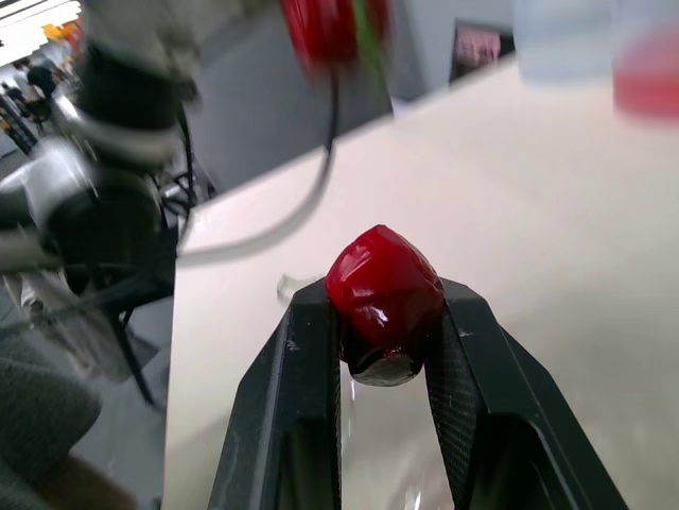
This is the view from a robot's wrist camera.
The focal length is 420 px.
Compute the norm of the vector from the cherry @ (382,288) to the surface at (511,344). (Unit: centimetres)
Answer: 2.3 cm
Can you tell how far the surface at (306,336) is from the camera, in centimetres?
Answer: Estimated at 6.9 cm.
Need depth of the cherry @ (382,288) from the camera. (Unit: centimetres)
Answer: Around 7.4 cm.
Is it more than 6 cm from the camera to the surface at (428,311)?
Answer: Yes.
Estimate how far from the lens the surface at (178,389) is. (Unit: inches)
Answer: Close to 13.7 in.
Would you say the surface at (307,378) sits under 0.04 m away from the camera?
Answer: No.
